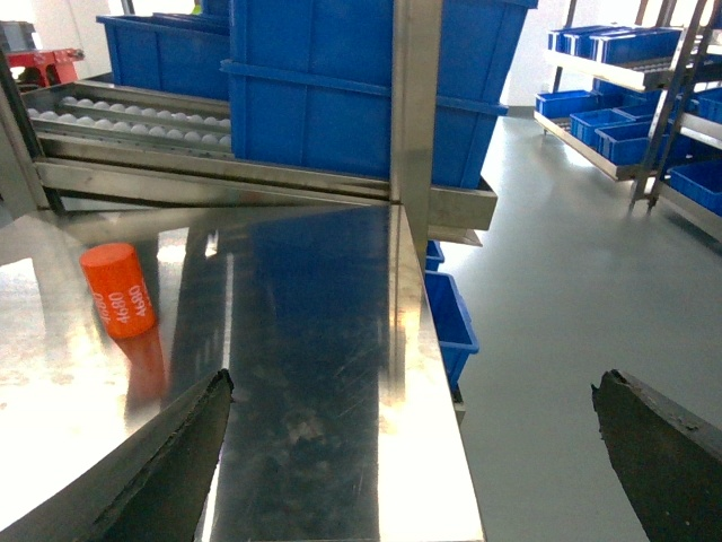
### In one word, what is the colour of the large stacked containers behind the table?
Blue

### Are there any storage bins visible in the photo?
Yes, there are.

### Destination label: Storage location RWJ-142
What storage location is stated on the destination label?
RWJ-142

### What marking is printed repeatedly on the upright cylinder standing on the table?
The number 4680

### Does the spot @ x=119, y=291 appear on the left or right relative to the tool tip?
left

